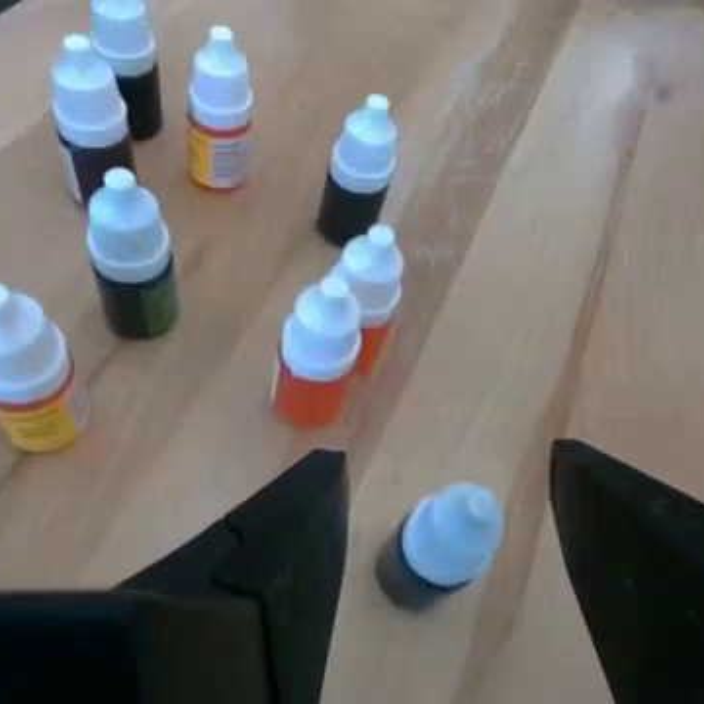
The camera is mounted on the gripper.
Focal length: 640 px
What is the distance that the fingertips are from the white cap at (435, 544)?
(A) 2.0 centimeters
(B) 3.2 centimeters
(A)
